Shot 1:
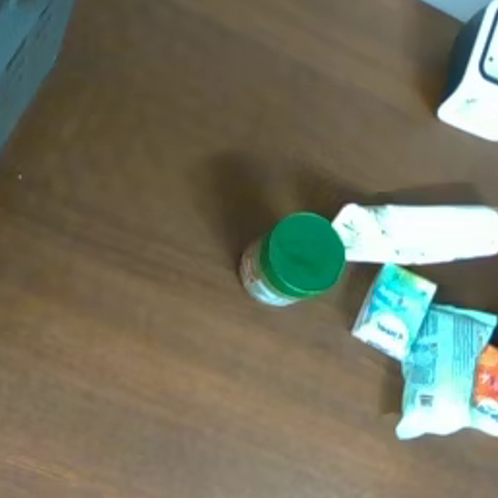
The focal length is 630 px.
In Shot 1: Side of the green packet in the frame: right.
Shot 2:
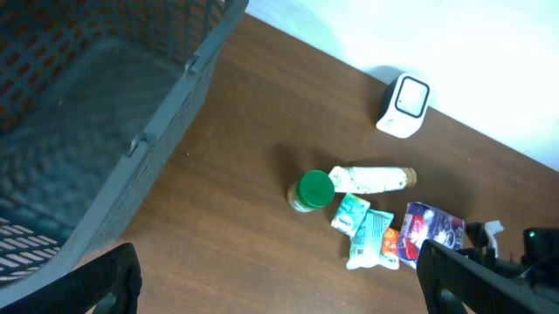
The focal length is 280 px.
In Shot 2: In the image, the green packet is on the right.
